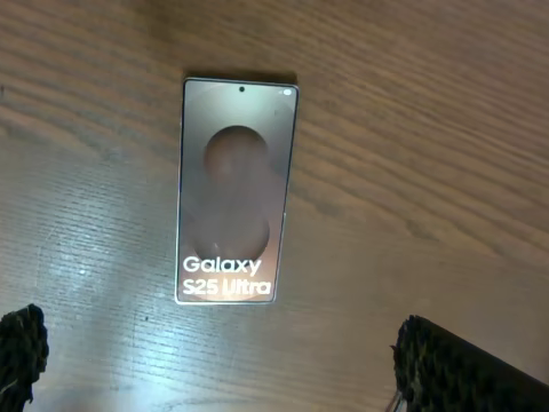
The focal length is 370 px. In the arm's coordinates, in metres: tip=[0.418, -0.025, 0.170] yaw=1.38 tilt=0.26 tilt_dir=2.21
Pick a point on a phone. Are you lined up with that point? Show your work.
Phone: at (238, 113)
Spot straight below the gripper: (178, 191)
Error right in the image ≈ 0.040 m
Error up in the image ≈ 0.052 m
Image right, in the arm's axes = (cos(yaw), sin(yaw)) = (cos(1.38), sin(1.38)) = (0.190, 0.982)
Image up, in the arm's axes = (-sin(yaw), cos(yaw)) = (-0.982, 0.190)
Move = error right * image right + error up * image up = 0.040 * (0.190, 0.982) + 0.052 * (-0.982, 0.190) = (-0.043, 0.049) m
Goal = tip + move = (0.418, -0.025) + (-0.043, 0.049) = (0.375, 0.024) m
Length of the move = sqrt((-0.043)^2 + 0.049^2) = 0.065 m
Lined up (within 0.02 m)? 0.065 >= 0.02, so no
